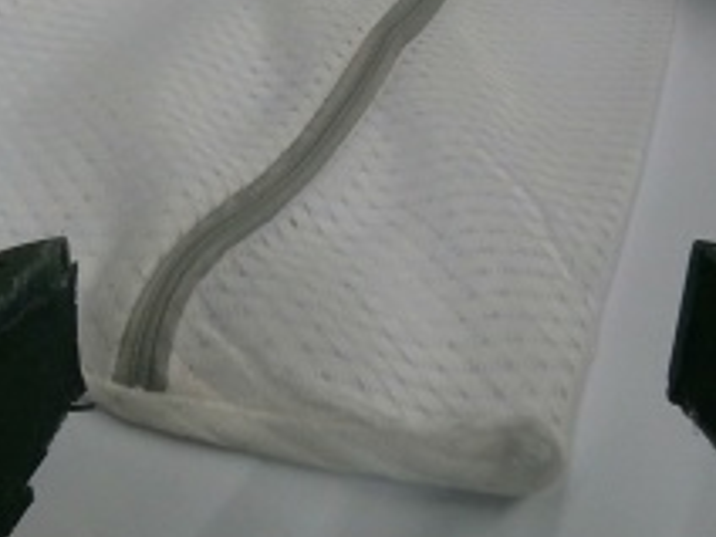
Q: How far is the bag near (271, 79) from me, looking through this camera? Answer in a sentence.
A: The bag near (271, 79) sits 221 millimetres from the camera.
Q: How far off is the zipper near (302, 143) from the point at (687, 234)? Answer in a sentence.
A: The straight-line distance between the point at (687, 234) and the zipper near (302, 143) is 112 millimetres.
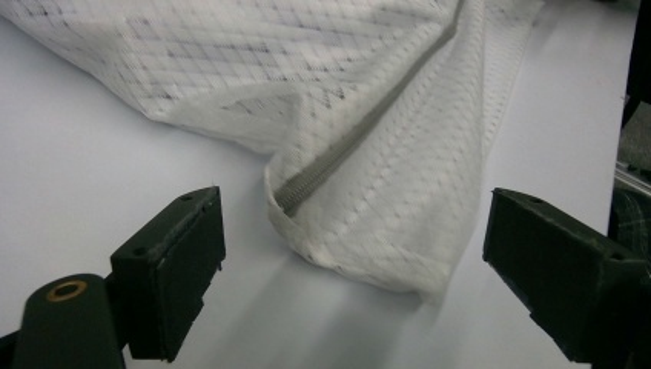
Q: How far is the point at (435, 225) from me, looking through this camera? Answer in a sentence.
A: The point at (435, 225) sits 145 millimetres from the camera.
Q: How far off is the point at (76, 239) from the grey zipper near (361, 134)? Answer in a sentence.
A: The straight-line distance between the grey zipper near (361, 134) and the point at (76, 239) is 130 millimetres.
